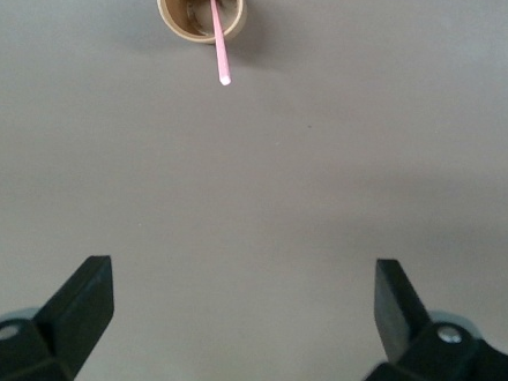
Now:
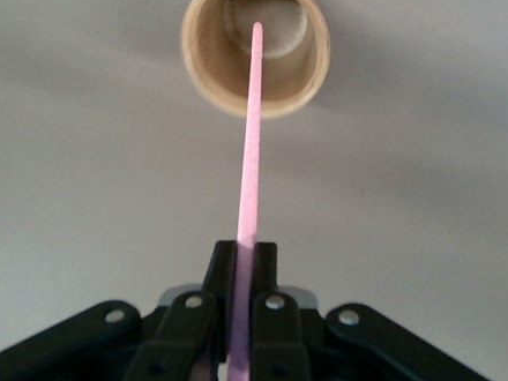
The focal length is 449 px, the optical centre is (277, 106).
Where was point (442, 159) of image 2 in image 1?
[359, 94]
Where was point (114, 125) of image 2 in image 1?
[126, 107]
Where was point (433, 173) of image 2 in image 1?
[355, 105]
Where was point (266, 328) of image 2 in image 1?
on the gripper
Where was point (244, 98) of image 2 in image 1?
[201, 36]
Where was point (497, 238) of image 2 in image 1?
[417, 150]
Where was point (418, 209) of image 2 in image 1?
[352, 136]
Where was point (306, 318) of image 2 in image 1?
on the gripper
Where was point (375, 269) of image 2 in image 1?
[334, 193]
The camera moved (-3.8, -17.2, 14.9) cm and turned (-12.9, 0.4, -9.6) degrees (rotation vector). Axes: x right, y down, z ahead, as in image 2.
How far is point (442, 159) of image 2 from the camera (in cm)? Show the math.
Match in image 1: (359, 94)
Lens distortion: small
Without the rotation = (359, 94) rotated by (12.9, -0.4, 9.6) degrees = (368, 5)
Shift in y = 5 - 159 = -154 px
Pixels from centre = 5 - 106 = -101 px
Depth = (focal length · move down - pixels from centre · move ahead) / shift = (449 · (-17.2) - (-101) · 14.9) / (-154) = (-7722.8 - (-1504.9)) / (-154) = -6217.9 / (-154) = 40.4 cm
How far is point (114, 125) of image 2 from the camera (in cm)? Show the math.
Match in image 1: (126, 107)
Lens distortion: small
Without the rotation = (126, 107) rotated by (12.9, -0.4, 9.6) degrees = (128, -22)
Shift in y = -22 - 125 = -147 px
Pixels from centre = -22 - 106 = -128 px
Depth = (focal length · move down - pixels from centre · move ahead) / shift = (449 · (-17.2) - (-128) · 14.9) / (-147) = (-7722.8 - (-1907.2)) / (-147) = -5815.6 / (-147) = 39.6 cm
